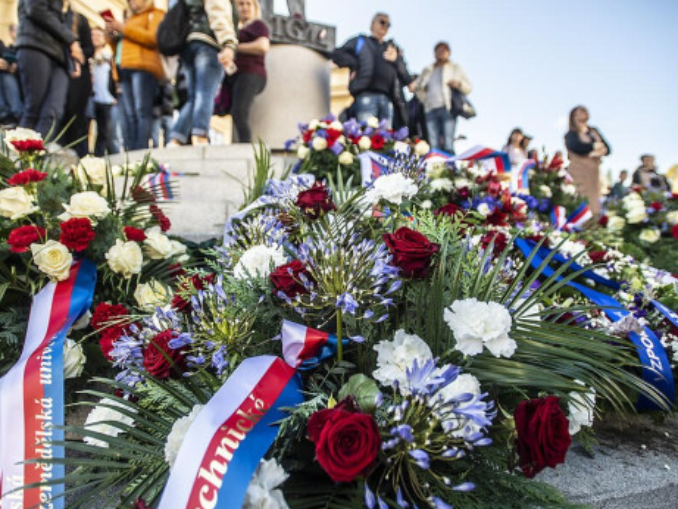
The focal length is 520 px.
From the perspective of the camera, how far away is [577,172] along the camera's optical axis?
616 centimetres

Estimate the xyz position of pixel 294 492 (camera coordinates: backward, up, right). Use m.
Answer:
(-0.85, -0.39, -0.07)

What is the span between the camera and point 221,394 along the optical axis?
34.8 inches

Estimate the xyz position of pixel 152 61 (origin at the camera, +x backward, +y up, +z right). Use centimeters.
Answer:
(-484, 182, -175)

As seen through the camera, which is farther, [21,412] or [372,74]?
[372,74]

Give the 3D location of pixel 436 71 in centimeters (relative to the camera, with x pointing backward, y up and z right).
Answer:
(-663, 233, 123)

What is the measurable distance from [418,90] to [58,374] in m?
6.29

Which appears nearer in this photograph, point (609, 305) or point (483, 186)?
point (609, 305)

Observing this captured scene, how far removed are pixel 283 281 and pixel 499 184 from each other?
7.02 feet

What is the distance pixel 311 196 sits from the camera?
1375 mm

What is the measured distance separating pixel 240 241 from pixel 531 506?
38.3 inches

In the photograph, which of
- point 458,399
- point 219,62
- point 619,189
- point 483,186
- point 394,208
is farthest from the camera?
point 619,189

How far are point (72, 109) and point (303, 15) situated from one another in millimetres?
3185

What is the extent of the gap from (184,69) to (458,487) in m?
4.76

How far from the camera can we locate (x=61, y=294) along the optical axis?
4.70 ft

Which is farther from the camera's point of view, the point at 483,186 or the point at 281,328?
the point at 483,186

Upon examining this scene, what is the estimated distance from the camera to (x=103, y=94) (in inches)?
243

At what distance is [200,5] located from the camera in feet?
14.8

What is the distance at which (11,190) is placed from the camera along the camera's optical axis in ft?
5.08

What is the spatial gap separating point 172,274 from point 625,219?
306cm

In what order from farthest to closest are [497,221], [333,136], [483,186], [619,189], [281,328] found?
[619,189] > [333,136] > [483,186] > [497,221] > [281,328]

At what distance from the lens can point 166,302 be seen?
4.35ft

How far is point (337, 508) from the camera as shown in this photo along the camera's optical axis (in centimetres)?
78
